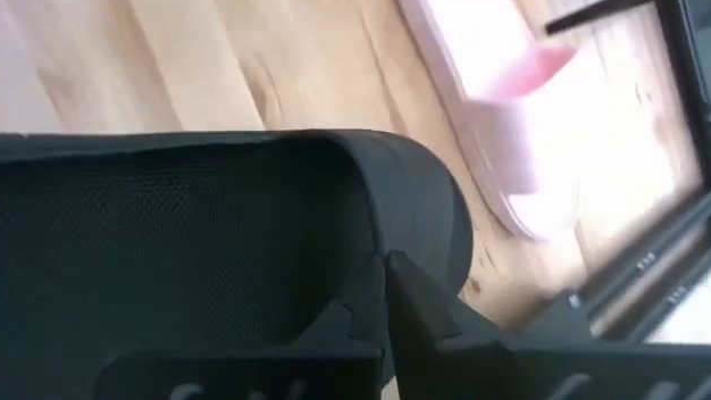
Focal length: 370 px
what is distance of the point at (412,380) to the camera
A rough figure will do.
7 cm

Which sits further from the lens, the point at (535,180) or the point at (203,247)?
the point at (535,180)

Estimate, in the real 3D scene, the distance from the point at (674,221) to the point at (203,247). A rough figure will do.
47 cm

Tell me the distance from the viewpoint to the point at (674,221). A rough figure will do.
40 cm

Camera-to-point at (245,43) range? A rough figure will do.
21 cm

